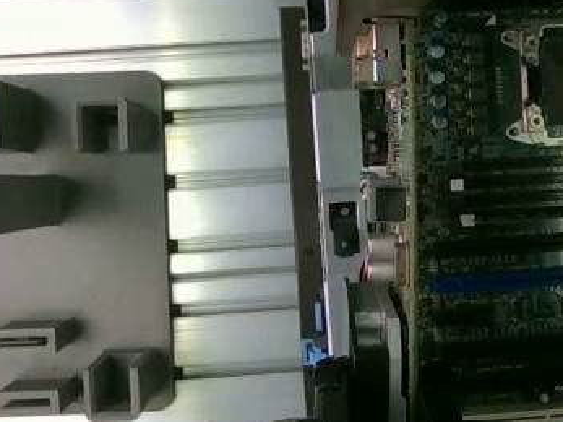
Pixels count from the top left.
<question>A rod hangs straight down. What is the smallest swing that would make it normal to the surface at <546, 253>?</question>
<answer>approx. 4 deg</answer>
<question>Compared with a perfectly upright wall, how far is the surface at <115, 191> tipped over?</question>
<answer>approx. 89 deg</answer>
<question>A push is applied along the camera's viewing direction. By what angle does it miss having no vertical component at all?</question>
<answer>approx. 84 deg</answer>
